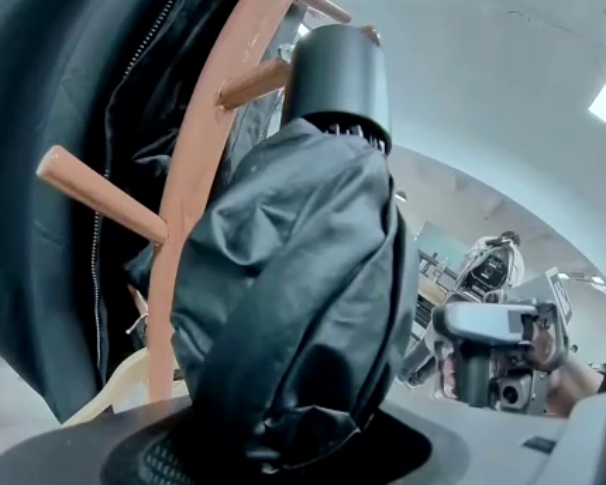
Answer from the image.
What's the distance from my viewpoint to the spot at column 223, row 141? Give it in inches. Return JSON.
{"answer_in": 5.6}
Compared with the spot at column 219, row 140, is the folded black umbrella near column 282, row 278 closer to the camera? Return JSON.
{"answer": true}
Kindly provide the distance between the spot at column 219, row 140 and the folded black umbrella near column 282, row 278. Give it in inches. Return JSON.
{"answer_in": 4.8}
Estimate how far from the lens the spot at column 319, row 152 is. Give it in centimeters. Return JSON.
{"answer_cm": 8.6}
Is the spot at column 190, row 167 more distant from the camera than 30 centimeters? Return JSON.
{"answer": false}
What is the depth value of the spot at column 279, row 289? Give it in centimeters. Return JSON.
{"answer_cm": 6.6}
